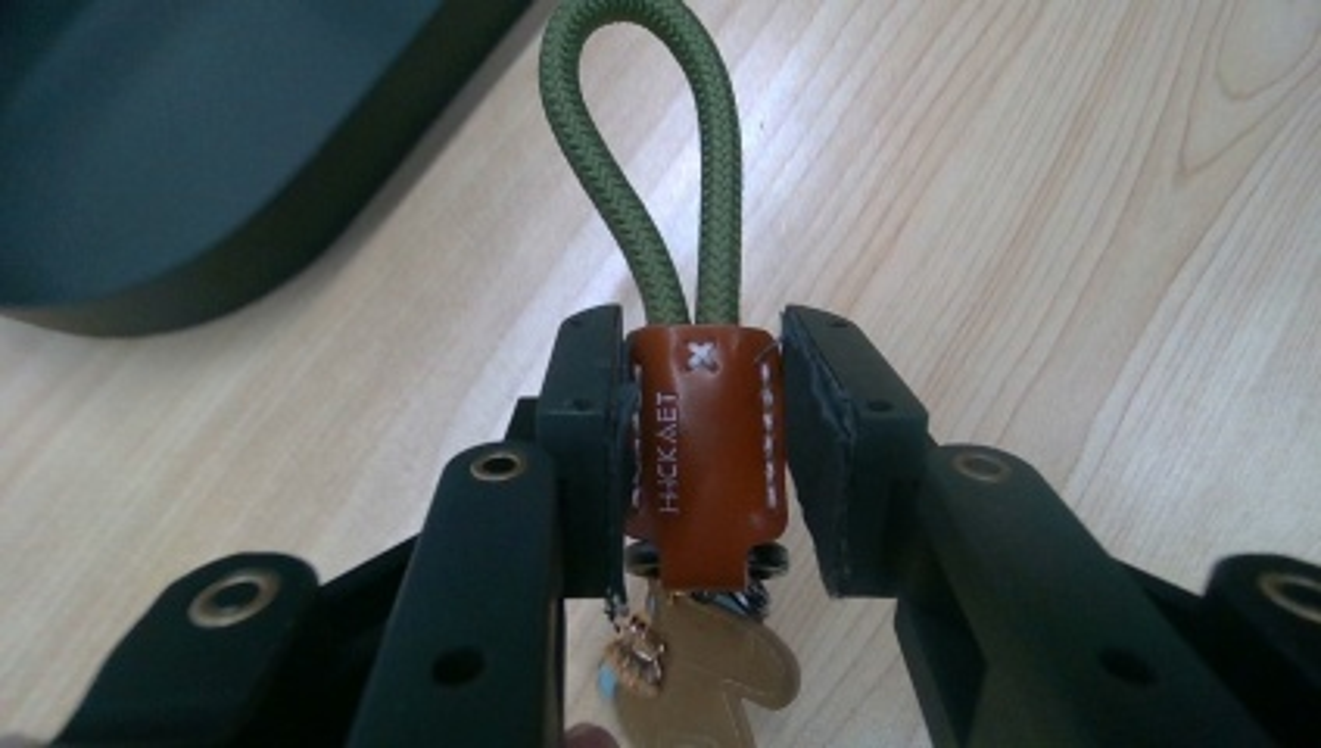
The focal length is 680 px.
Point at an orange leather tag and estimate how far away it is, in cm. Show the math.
Position in the image: (708, 509)
Edges: (707, 325), (707, 587)
Apparent size = 587 − 325 = 262 px
Real size ≈ 3.5 cm
Distance from the camera = focal length × real size / apparent size = 680 × 3.5 / 262 = 9.1 cm
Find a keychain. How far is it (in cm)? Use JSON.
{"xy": [690, 359], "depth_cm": 9.1}
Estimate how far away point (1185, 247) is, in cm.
18.4
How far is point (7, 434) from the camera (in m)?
0.18
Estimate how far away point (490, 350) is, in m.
0.18
